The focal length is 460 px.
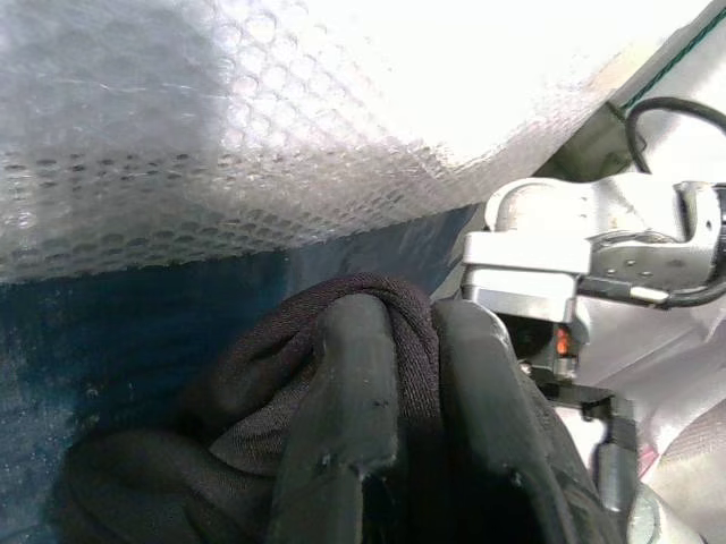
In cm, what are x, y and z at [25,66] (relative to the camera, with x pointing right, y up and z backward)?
(-7.4, 4.4, -10.0)

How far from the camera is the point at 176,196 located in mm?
158

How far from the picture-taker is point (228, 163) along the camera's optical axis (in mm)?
156

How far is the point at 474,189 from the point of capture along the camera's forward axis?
30.7cm

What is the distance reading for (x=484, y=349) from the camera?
0.235ft

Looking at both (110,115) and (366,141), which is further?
(366,141)

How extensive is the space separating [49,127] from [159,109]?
0.086 feet

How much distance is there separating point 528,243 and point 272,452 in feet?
0.390

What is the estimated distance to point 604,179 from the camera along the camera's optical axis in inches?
8.58

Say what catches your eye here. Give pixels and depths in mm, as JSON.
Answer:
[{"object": "dark cloth", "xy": [285, 373], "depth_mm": 117}]

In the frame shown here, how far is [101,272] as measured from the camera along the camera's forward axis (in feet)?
0.566

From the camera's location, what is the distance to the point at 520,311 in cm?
16.7

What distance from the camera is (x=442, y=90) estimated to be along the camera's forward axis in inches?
7.27

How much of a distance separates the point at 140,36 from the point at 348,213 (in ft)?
0.440

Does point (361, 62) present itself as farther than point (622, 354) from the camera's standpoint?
No

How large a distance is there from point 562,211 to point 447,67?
8.7 cm

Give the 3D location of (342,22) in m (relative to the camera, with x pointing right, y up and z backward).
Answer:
(-0.007, 0.072, -0.132)

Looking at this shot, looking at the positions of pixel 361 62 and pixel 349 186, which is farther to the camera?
pixel 349 186
